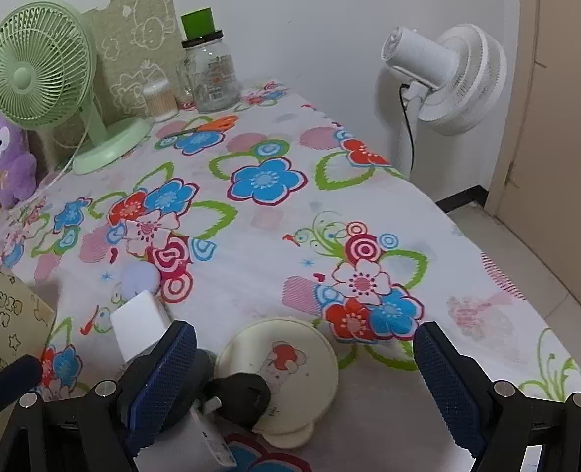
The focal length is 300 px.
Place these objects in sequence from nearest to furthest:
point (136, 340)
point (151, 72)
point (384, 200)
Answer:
point (136, 340) → point (384, 200) → point (151, 72)

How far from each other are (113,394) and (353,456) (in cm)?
12.4

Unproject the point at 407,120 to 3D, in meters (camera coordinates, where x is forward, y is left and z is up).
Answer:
(0.618, -0.263, 0.263)

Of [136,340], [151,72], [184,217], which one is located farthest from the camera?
[151,72]

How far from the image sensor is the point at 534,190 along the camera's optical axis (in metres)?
0.88

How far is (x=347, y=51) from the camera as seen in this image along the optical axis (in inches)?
24.56

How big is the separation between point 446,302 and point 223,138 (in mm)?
344

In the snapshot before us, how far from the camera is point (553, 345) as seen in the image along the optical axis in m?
0.14

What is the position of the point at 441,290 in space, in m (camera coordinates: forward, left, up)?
(0.187, -0.103, -0.037)

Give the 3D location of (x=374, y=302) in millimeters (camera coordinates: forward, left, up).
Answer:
(191, -55, -44)

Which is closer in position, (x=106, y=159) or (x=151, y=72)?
(x=106, y=159)

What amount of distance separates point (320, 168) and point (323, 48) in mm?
468

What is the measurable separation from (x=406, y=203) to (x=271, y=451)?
220mm

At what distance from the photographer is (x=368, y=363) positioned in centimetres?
16.2

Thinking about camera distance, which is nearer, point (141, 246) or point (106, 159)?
point (141, 246)

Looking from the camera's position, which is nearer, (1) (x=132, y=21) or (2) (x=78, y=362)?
(2) (x=78, y=362)

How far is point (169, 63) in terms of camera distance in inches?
20.42

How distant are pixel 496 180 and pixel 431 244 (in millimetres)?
1158

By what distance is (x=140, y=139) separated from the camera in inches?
18.51

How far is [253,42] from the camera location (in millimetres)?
551

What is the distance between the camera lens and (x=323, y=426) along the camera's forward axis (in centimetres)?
14.1

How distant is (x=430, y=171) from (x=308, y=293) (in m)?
0.97

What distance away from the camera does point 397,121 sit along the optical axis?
2.617 feet
